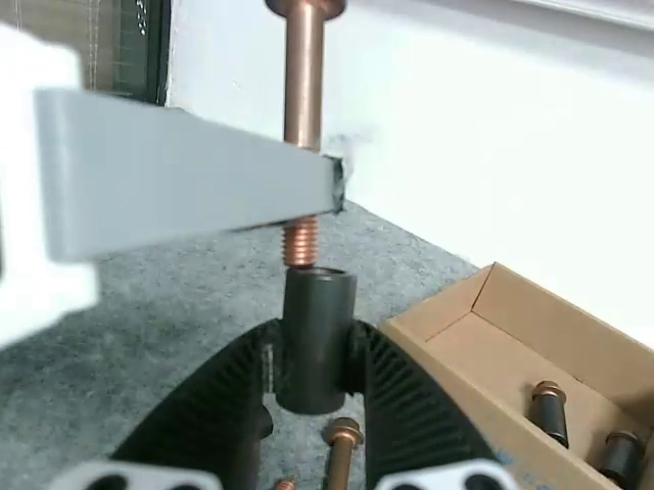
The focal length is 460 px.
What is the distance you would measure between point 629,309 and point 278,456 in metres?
0.340

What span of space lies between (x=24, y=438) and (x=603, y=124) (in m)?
0.445

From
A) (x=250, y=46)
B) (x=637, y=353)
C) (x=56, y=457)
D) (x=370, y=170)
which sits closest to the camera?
(x=56, y=457)

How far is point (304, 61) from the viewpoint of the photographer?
0.118m

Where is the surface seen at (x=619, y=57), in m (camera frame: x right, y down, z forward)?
(0.222, -0.149, 0.365)

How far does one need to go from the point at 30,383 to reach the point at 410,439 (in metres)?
0.232

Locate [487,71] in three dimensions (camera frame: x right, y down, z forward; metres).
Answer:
(0.138, -0.161, 0.428)

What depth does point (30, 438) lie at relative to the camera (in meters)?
0.211

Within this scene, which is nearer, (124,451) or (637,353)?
(124,451)

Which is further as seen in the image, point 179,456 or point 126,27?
point 126,27

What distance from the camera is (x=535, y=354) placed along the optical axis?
35.8 centimetres

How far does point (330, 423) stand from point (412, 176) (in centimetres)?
31.2

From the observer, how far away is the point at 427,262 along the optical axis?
0.457 m

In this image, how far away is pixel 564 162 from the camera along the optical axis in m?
0.409

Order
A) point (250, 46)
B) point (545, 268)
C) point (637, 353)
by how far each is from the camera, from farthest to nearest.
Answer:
point (250, 46)
point (545, 268)
point (637, 353)

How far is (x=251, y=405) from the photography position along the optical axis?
9.4cm

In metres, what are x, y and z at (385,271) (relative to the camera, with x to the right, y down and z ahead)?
(0.043, 0.023, 0.423)

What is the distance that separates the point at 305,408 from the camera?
0.362ft

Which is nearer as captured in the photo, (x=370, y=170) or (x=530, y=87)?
(x=530, y=87)

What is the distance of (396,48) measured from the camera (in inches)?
18.75

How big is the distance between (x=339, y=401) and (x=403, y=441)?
33mm

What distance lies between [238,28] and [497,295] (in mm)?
470

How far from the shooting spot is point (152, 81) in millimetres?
695
